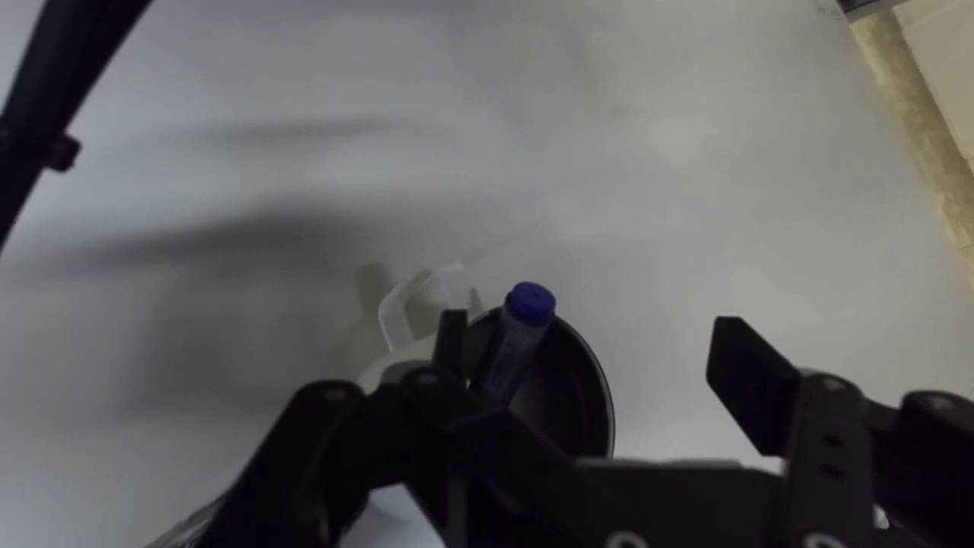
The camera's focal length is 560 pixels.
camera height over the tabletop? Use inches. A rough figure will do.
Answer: It's 10 in up.
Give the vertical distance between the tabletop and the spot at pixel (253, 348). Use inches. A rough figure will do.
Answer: It's 0 in up.
